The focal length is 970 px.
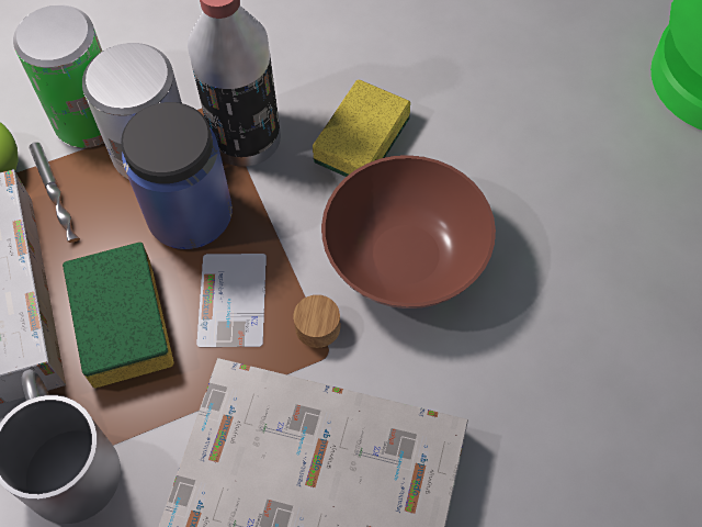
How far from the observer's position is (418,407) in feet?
2.410

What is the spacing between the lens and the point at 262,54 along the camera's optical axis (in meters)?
0.764

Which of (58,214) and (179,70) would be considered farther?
(179,70)

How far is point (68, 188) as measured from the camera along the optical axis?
864mm

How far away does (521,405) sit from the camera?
30.11 inches

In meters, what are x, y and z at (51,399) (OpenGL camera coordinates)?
(-0.215, -0.097, -0.692)

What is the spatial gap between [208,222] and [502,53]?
338 mm

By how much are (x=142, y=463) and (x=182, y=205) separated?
0.666 ft

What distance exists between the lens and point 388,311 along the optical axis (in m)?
0.804

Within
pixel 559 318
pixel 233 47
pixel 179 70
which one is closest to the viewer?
pixel 233 47

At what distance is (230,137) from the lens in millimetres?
833

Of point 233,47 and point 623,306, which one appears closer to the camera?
point 233,47

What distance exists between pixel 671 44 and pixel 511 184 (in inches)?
7.96

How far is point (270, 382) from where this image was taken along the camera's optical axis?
74.6cm

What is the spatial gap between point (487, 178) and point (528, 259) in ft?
0.286

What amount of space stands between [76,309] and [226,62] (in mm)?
230

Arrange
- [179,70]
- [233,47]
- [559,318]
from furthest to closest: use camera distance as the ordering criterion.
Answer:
[179,70]
[559,318]
[233,47]

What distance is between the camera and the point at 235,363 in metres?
0.753

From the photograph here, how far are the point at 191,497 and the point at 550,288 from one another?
33.8cm

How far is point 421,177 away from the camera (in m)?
0.828

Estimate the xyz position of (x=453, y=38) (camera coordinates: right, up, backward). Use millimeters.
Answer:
(100, 218, -939)

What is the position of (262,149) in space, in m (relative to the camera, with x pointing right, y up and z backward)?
(-0.078, 0.101, -0.859)

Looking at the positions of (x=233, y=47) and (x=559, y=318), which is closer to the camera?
(x=233, y=47)
